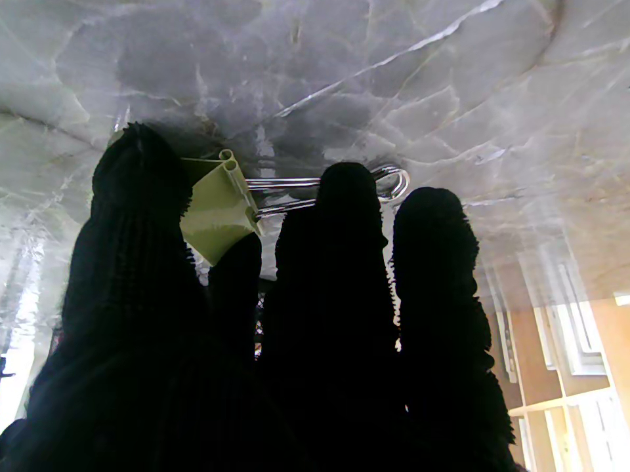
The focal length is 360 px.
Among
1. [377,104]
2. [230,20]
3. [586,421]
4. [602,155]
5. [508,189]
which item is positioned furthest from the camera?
[586,421]

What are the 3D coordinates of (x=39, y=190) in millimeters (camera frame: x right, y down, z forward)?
(-98, -16, 122)

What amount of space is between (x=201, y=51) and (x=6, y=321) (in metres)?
0.448

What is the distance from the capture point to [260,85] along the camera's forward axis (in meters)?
0.084

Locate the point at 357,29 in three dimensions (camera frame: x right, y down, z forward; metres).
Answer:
(0.008, -0.041, 0.073)

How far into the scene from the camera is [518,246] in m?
0.206

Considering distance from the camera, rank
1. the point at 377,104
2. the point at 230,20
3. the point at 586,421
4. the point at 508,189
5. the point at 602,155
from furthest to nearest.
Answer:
the point at 586,421
the point at 508,189
the point at 602,155
the point at 377,104
the point at 230,20

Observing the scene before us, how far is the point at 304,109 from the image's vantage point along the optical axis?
9.3cm

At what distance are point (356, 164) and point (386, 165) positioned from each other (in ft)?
0.050

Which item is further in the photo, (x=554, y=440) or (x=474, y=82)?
(x=554, y=440)

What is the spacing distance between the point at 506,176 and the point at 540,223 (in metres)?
0.060

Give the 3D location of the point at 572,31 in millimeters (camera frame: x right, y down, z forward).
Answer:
(53, -42, 76)

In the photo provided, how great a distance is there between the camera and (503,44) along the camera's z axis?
0.079 metres

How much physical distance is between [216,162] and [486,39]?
7.5cm

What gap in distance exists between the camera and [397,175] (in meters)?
0.123

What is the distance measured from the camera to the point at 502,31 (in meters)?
0.075

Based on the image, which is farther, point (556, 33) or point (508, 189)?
point (508, 189)

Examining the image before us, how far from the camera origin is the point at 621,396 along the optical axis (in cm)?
33.9

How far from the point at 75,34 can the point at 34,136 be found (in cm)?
4.2

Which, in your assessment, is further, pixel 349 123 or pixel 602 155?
pixel 602 155

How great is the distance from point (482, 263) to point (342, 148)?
164 mm

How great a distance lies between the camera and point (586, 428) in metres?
0.342

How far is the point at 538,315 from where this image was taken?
40.8 cm
